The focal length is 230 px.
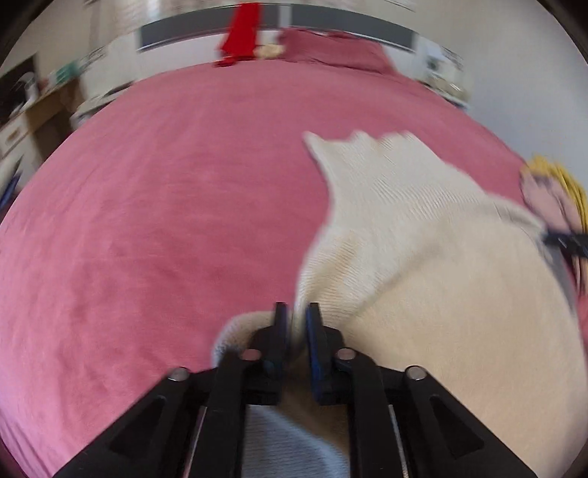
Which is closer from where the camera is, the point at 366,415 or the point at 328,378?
the point at 366,415

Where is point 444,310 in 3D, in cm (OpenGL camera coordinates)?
(9.7, -4.4, -12.1)

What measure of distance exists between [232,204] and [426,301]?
0.154 m

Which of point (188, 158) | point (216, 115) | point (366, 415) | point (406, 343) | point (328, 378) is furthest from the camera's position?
point (216, 115)

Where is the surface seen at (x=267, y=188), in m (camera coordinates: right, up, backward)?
(-0.022, 0.043, -0.191)

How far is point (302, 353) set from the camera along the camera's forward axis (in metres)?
0.101

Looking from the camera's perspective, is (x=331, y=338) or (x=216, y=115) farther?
(x=216, y=115)

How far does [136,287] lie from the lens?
12.2cm

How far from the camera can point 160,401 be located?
51 mm

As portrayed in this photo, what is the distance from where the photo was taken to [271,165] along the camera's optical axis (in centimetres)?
21.5

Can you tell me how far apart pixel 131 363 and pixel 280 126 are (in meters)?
0.295

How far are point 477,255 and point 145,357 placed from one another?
0.814ft

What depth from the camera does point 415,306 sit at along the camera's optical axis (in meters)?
0.124

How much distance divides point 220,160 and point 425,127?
1.211ft

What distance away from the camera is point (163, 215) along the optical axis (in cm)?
16.6

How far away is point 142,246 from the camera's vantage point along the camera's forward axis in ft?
0.473

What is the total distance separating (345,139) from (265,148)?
101 millimetres

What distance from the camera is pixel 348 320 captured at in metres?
0.119

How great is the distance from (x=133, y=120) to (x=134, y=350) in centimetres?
46.2

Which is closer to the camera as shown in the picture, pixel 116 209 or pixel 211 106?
pixel 116 209

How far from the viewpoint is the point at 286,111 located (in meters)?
0.319

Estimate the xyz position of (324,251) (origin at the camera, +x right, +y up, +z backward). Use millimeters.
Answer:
(19, -7, -144)

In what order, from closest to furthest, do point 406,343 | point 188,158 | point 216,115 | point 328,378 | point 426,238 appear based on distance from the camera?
1. point 328,378
2. point 406,343
3. point 426,238
4. point 188,158
5. point 216,115
